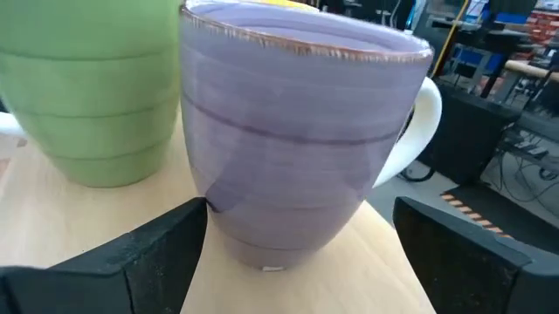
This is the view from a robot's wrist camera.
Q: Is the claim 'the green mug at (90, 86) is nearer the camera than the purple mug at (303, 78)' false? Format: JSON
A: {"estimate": "yes"}
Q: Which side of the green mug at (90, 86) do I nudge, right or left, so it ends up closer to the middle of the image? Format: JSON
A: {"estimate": "left"}
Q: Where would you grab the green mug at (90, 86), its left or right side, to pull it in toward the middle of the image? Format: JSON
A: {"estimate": "right"}
